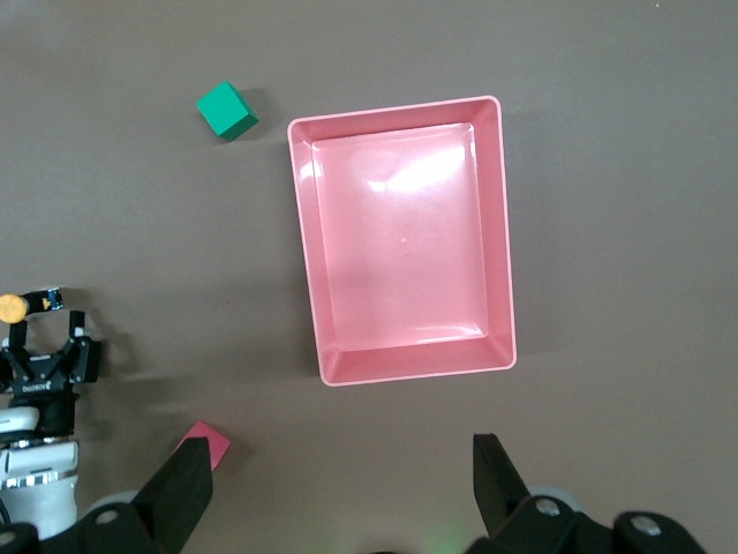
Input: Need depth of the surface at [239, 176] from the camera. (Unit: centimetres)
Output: 61.3 centimetres
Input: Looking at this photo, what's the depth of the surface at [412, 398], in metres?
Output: 0.661 metres
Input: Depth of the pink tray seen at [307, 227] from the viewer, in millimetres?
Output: 549 millimetres
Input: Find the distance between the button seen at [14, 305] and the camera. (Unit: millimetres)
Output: 572 millimetres
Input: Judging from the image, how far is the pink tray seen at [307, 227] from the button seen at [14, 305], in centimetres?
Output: 39.6 centimetres
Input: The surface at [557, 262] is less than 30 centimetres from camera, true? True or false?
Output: false
